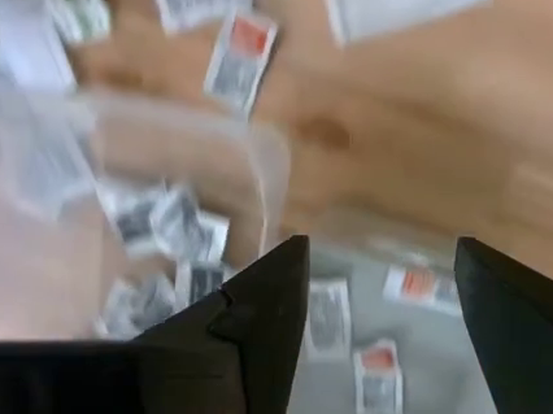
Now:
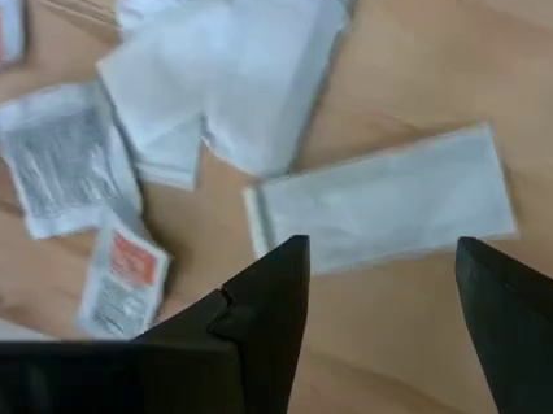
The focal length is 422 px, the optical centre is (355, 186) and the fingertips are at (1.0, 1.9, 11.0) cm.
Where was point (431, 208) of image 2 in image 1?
out of view
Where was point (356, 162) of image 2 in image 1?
out of view
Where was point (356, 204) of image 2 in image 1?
out of view
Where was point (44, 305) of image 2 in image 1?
[177, 83]
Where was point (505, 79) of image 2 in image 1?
out of view
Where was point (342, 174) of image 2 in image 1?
out of view
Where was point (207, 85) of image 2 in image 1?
out of view
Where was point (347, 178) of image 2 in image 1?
out of view
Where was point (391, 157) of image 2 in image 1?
out of view
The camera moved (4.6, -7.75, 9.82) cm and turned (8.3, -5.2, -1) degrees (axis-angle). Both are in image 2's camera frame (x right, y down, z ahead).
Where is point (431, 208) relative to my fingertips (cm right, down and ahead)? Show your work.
Match in image 1: out of view, so can't triangulate
Estimated depth ≈ 12.9 cm
Right of the camera = (x − centre x) × depth ÷ focal length = (431 − 355) × 12.9 ÷ 422 = 2.3 cm
Down from the camera = (y − centre y) × depth ÷ focal length = (208 − 186) × 12.9 ÷ 422 = 0.7 cm
Offset = (right, down, depth) − fingertips = (2.3, 0.7, 12.9) − (1.0, 1.9, 11.0) = (1.3, -1.2, 1.9) cm
Would closing now pinch that exact spot? no
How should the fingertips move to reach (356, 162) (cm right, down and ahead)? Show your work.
Match in image 1: out of view, so can't triangulate
Estimated depth ≈ 13.0 cm
Right of the camera = (x − centre x) × depth ÷ focal length = (356 − 355) × 13.0 ÷ 422 = 0.0 cm
Down from the camera = (y − centre y) × depth ÷ focal length = (162 − 186) × 13.0 ÷ 422 = -0.7 cm
Offset = (right, down, depth) − fingertips = (0.0, -0.7, 13.0) − (1.0, 1.9, 11.0) = (-1.0, -2.6, 2.0) cm
Would closing now pinch that exact spot? no
